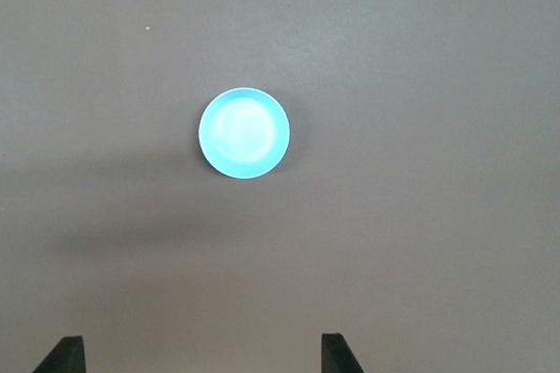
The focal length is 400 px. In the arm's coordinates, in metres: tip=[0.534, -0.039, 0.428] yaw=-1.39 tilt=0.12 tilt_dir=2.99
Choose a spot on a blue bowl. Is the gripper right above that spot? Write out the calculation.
Blue bowl: pixel (243, 133)
Spot straight below the gripper: (230, 172)
Error right in the picture: about 0.019 m
Error up in the picture: about 0.052 m
Picture right, in the arm's axes = (cos(yaw), sin(yaw)) = (cos(-1.39), sin(-1.39)) = (0.180, -0.984)
Picture up, in the arm's axes = (-sin(yaw), cos(yaw)) = (0.984, 0.180)
Move = error right * picture right + error up * picture up = 0.019 * (0.180, -0.984) + 0.052 * (0.984, 0.180) = (0.055, -0.009) m
Target = tip + move = (0.534, -0.039) + (0.055, -0.009) = (0.589, -0.048) m
Distance to move = sqrt(0.055^2 + (-0.009)^2) = 0.056 m
Lined up (within 0.02 m)? 0.056 >= 0.02, so no
